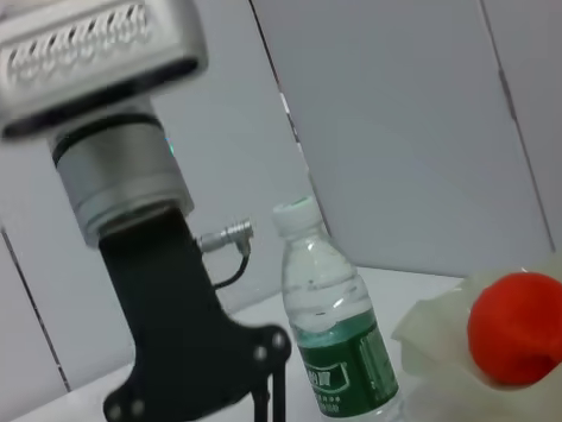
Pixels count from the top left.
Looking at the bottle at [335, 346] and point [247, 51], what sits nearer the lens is the bottle at [335, 346].
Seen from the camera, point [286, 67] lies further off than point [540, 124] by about 34 centimetres.
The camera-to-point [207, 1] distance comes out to 95 centimetres.
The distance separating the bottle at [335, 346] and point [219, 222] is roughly 49 centimetres.
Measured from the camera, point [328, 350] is 49 centimetres away.
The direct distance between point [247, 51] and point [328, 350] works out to 58 centimetres.
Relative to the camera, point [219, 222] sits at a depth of 96 centimetres.
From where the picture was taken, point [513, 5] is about 60 centimetres away.
